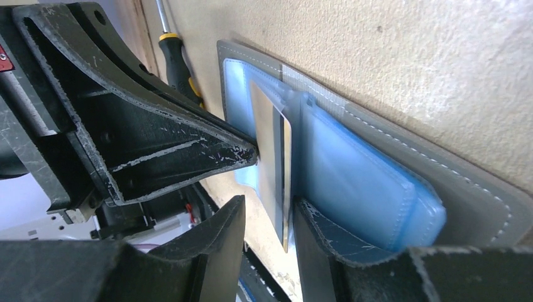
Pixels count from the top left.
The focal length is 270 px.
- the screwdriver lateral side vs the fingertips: left
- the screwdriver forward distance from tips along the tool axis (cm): 16.0
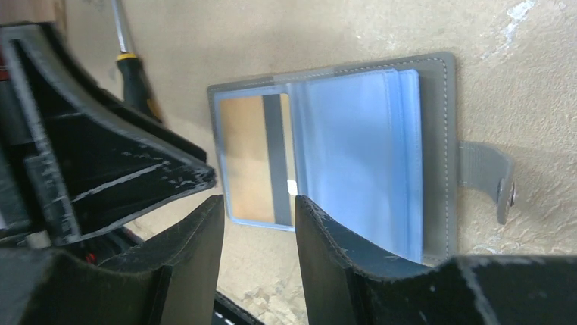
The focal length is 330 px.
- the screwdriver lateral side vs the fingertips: left
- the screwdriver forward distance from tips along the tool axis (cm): 14.9
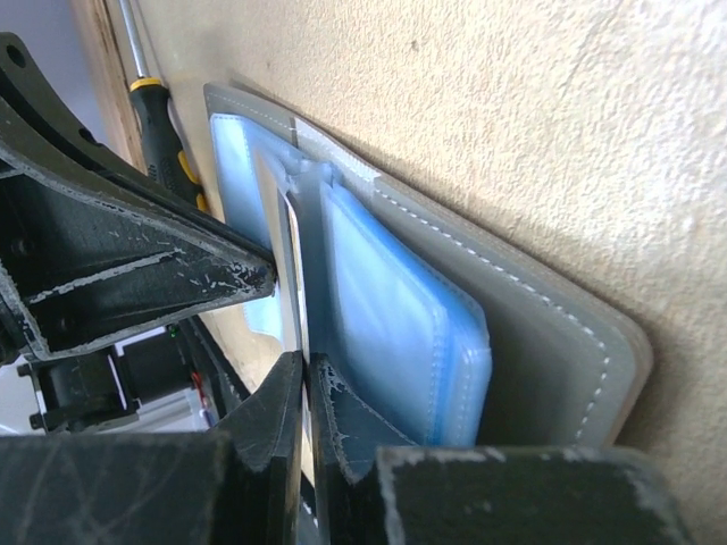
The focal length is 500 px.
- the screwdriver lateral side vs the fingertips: left
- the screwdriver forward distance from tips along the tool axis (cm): 13.9
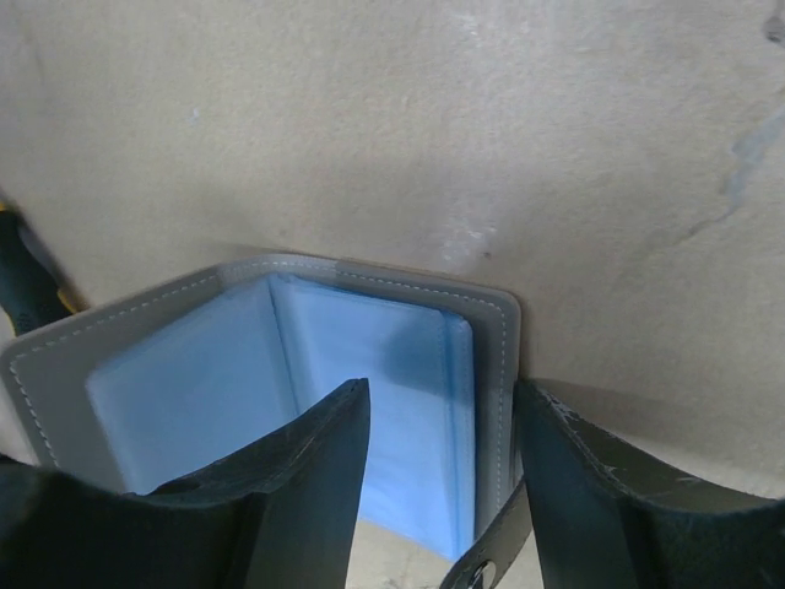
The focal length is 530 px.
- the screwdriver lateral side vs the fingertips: left
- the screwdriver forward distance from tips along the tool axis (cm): 7.5
